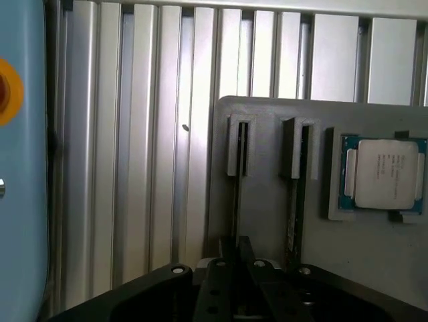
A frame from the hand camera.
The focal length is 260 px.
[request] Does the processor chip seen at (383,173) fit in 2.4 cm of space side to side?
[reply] no
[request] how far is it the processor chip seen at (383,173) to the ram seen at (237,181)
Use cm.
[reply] 8.9 cm
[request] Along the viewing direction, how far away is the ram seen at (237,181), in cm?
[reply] 16.0 cm
